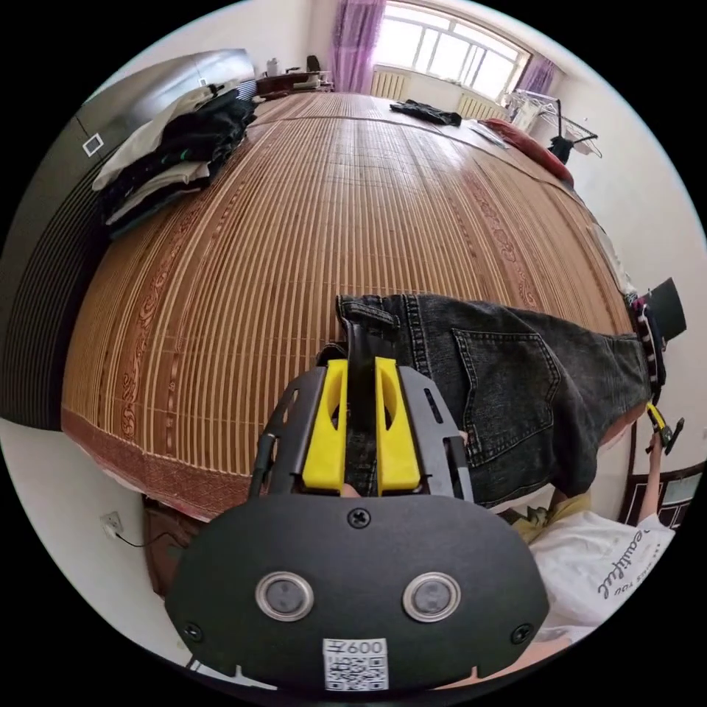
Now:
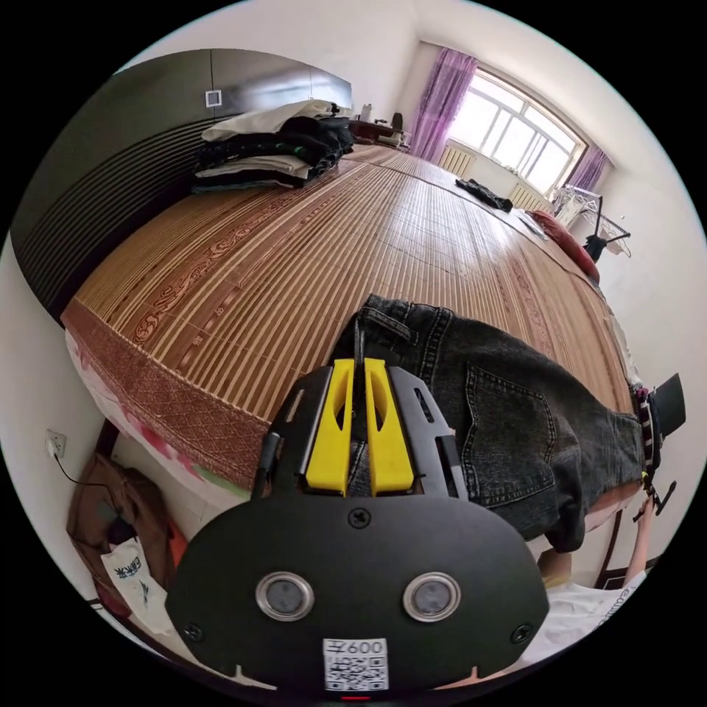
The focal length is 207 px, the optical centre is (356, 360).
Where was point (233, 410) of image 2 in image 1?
[221, 475]
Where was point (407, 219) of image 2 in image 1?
[336, 172]
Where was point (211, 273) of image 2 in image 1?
[150, 345]
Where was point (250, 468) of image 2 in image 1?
hidden
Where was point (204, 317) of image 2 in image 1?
[163, 398]
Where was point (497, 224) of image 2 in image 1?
[446, 143]
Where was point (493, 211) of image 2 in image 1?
[439, 130]
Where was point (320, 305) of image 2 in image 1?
[254, 342]
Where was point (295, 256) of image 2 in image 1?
[215, 289]
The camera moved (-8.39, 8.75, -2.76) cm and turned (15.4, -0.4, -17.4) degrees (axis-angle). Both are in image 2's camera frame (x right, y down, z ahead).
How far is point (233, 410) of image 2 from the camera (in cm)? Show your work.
In image 1: (221, 475)
Lens distortion: too large to triangulate
Estimated depth ≈ 20.3 cm
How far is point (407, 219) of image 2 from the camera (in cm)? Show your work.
In image 1: (336, 172)
Lens distortion: too large to triangulate
Estimated depth ≈ 51.6 cm
